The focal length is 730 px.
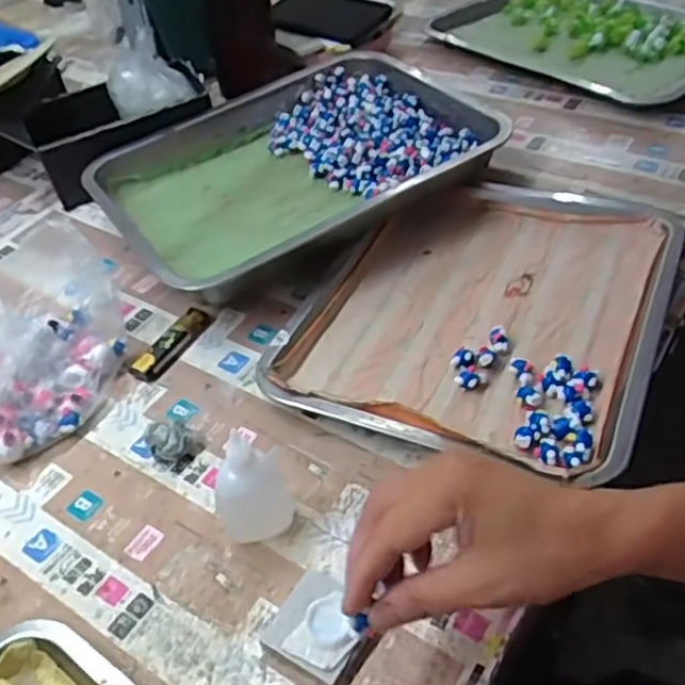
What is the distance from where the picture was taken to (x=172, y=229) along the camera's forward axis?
26.64 inches

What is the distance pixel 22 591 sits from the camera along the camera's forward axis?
1.421 feet

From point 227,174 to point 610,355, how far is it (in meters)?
0.404

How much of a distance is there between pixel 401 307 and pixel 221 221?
0.205 meters

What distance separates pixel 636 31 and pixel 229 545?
2.285ft

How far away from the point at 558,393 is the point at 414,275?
17.4 cm

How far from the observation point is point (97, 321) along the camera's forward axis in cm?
58.3

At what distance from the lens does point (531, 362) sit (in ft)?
1.718

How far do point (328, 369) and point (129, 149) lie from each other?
0.325 m

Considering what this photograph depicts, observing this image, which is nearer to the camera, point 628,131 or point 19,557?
point 19,557

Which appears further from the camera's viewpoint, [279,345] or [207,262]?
[207,262]

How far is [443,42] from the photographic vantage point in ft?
2.664

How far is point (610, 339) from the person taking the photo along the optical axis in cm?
52.9

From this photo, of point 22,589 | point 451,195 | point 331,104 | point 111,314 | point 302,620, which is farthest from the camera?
point 331,104

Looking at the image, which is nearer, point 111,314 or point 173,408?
point 173,408

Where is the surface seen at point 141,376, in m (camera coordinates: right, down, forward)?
(-0.155, 0.026, 0.555)

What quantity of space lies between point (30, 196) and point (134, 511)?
425mm

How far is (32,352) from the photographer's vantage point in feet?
1.728

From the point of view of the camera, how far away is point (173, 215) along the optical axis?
690 millimetres

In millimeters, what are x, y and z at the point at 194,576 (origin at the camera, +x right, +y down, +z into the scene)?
(-89, 141, 434)

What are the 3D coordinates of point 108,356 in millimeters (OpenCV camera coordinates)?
(-179, 11, 553)

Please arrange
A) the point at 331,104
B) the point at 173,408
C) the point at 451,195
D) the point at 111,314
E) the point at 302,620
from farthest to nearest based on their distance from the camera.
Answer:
the point at 331,104 > the point at 451,195 > the point at 111,314 > the point at 173,408 > the point at 302,620

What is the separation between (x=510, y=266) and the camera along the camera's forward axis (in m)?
0.603
